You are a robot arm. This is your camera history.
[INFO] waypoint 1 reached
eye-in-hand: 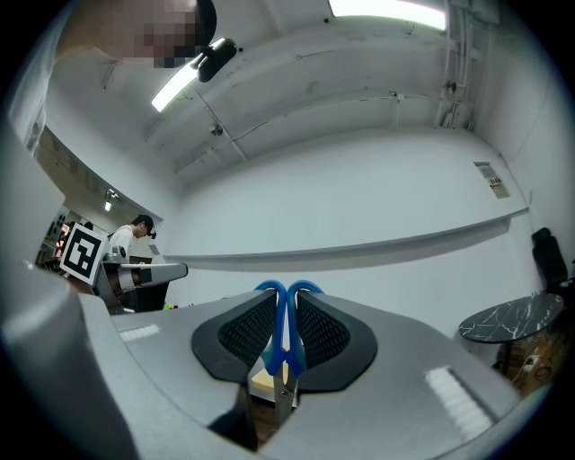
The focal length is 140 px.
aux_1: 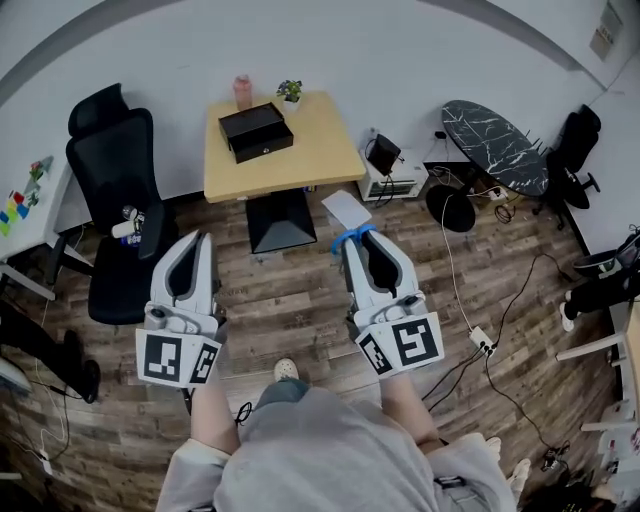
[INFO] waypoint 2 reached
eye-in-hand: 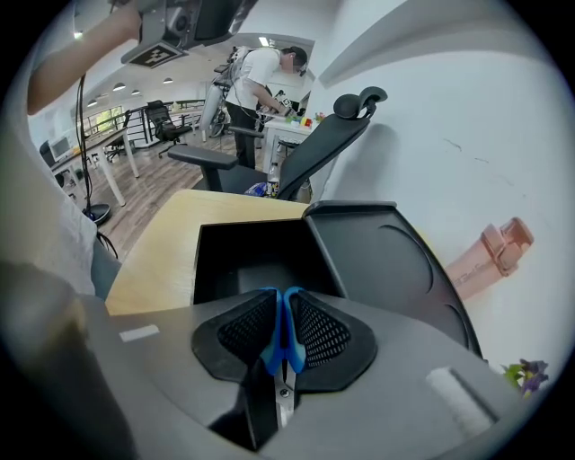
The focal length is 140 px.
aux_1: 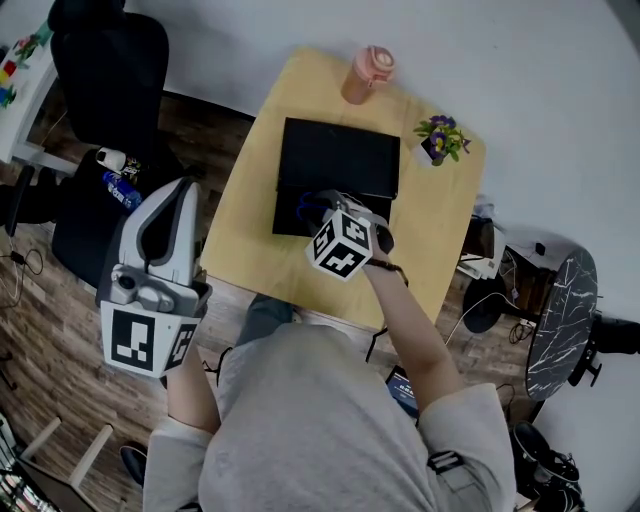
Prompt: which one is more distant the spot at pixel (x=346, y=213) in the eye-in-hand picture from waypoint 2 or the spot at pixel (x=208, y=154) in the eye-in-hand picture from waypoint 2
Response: the spot at pixel (x=208, y=154) in the eye-in-hand picture from waypoint 2

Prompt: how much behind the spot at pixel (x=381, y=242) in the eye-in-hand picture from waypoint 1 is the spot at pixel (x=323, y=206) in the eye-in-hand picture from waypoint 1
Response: approx. 0.28 meters

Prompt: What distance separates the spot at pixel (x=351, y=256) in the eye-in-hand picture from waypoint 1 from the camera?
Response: approx. 1.04 meters

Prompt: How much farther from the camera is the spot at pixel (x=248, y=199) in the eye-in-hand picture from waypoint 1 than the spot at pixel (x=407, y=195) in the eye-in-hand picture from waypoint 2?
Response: 1.18 meters

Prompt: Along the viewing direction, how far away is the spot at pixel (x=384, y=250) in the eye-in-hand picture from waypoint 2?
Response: approx. 0.11 meters

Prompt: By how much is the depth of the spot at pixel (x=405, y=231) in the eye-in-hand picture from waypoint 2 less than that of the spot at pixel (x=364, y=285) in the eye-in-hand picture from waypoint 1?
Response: 0.78 meters

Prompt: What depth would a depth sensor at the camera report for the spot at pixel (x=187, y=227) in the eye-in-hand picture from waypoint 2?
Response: approx. 0.16 meters

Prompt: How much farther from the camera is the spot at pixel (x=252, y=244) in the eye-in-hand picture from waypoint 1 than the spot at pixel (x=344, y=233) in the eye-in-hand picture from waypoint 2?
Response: 1.11 meters

